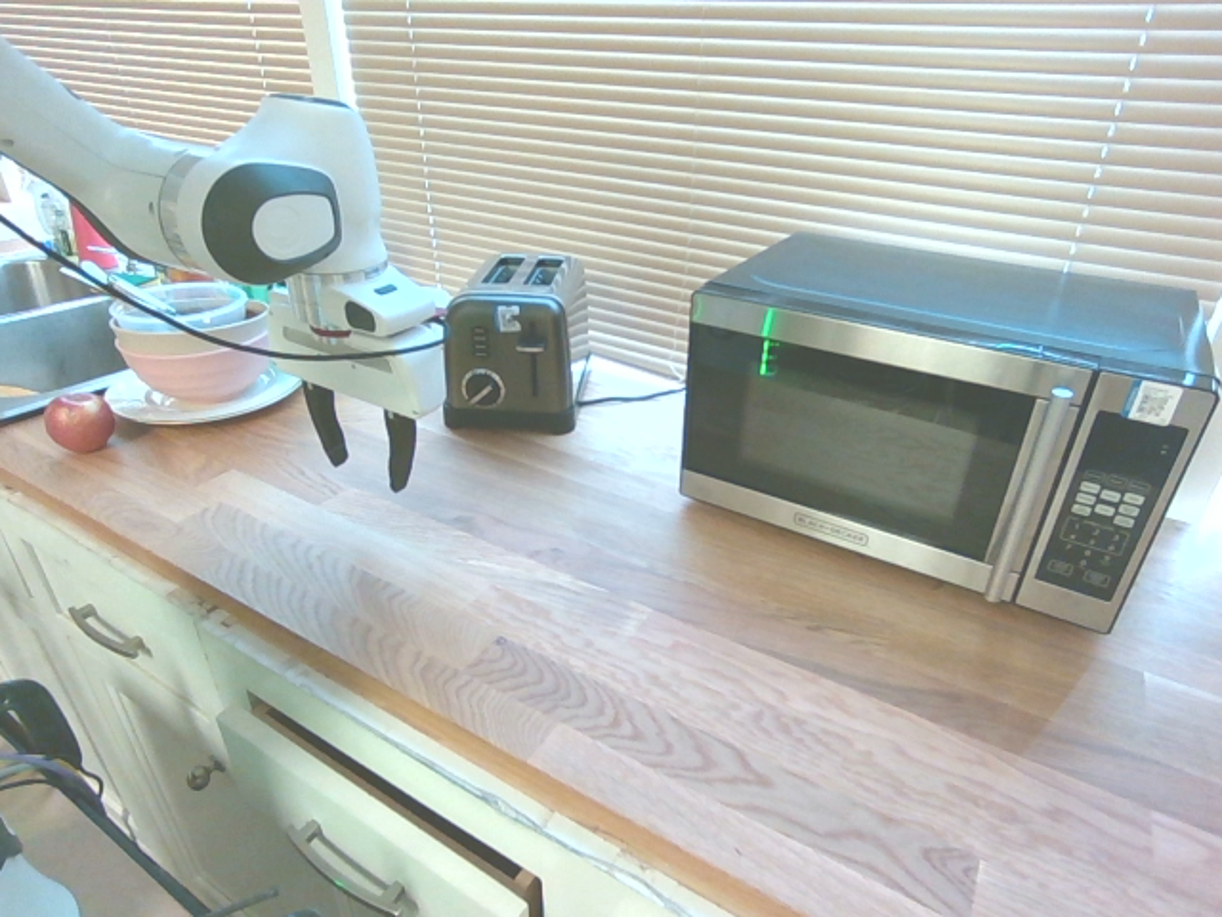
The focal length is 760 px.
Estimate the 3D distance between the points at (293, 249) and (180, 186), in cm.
7.9
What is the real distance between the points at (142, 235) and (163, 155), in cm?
5.9
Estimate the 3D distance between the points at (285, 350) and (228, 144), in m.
0.22
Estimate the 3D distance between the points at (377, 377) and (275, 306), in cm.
13.0
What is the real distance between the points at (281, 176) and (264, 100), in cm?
8.4
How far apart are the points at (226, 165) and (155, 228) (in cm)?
7.5
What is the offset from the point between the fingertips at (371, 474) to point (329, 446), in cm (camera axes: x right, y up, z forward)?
-4.2, 2.9, -0.2
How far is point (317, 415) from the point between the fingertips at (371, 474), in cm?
7.8
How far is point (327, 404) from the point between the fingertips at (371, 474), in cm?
8.2
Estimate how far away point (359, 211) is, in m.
0.61
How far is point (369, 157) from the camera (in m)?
0.60
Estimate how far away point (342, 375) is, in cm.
69.1
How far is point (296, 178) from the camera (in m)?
0.54
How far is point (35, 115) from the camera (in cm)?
49.0
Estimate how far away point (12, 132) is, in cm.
48.2
